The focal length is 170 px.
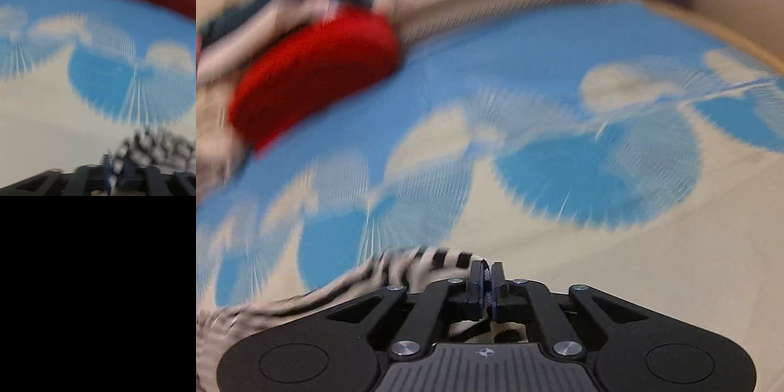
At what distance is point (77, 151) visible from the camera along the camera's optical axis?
0.642 ft

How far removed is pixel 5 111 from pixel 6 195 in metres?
0.187

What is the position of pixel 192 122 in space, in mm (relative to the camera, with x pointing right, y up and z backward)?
(157, -38, -247)

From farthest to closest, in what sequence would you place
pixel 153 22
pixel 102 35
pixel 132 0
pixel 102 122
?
pixel 132 0 → pixel 153 22 → pixel 102 35 → pixel 102 122

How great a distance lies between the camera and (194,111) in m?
0.262

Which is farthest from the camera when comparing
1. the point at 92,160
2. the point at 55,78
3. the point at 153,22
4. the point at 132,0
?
the point at 132,0

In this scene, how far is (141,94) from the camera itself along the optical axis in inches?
10.52

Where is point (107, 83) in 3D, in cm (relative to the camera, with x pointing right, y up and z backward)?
(1.5, 2.4, -27.2)

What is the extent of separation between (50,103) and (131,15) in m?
0.381

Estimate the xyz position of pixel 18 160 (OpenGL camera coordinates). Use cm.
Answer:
(-9.9, -7.3, -17.9)

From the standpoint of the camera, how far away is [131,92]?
26.6 centimetres

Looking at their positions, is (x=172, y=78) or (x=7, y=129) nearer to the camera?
(x=7, y=129)

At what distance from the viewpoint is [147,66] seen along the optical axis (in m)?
0.315

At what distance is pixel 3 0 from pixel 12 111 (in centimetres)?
53.5

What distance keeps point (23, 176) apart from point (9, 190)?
0.125 metres

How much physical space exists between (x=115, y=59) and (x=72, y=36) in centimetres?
11.2

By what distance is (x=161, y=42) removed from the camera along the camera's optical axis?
0.389 m

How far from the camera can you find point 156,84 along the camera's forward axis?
0.287 meters

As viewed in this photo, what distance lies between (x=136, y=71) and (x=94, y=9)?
0.285 metres

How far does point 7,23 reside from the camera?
37.6 cm

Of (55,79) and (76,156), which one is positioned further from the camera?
(55,79)

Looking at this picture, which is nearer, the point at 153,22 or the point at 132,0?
the point at 153,22

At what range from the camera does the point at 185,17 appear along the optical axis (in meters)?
0.563
